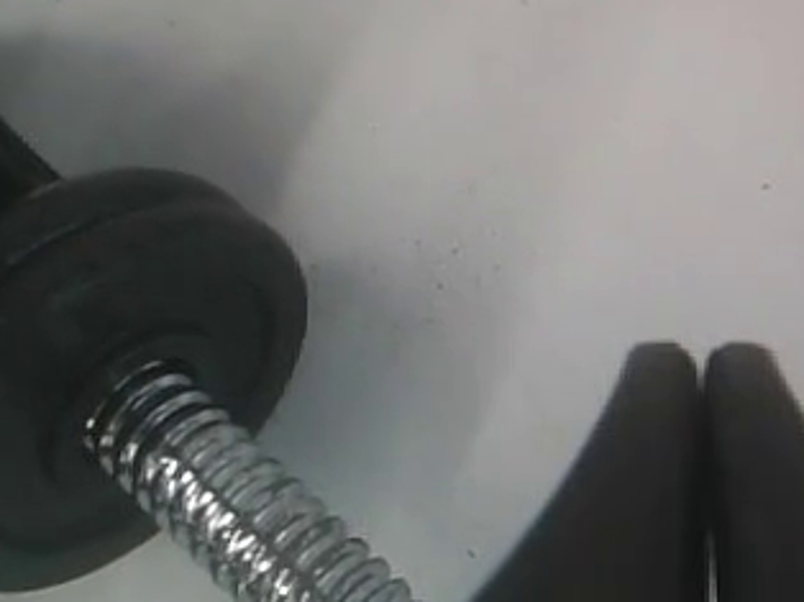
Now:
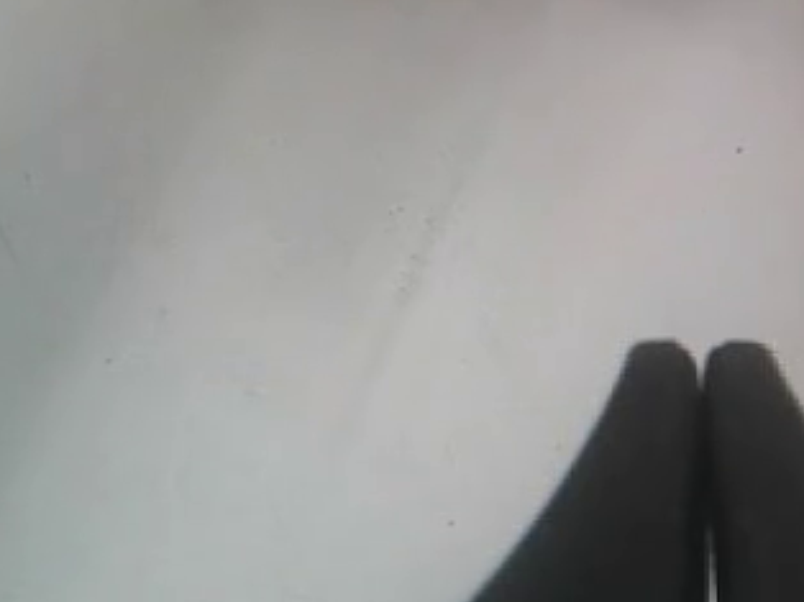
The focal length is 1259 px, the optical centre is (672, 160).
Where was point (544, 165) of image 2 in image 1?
[571, 191]
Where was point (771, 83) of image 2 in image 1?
[800, 115]
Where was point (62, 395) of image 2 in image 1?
hidden
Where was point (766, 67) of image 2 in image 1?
[795, 100]
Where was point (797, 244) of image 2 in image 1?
out of view
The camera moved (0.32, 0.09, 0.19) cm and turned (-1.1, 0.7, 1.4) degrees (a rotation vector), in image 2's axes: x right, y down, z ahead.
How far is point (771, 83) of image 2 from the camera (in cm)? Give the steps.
In image 1: (800, 115)
Lens distortion: small
Corrected for the turn = (800, 115) rotated by (1.1, -0.7, -1.4) degrees = (783, 88)
Disparity in x = 783 - 771 = 12 px
Pixels from centre = 783 - 672 = 111 px
Depth = (focal length * move right - pixels from centre * move ahead) / disparity = (1259 * 0.32 - 111 * 0.19) / 12 = (402.88 - 21.09) / 12 = 381.79 / 12 = 31.8 cm
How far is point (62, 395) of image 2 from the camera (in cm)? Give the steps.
In image 1: hidden, so can't triangulate
Depth by eye ≈ 32.8 cm
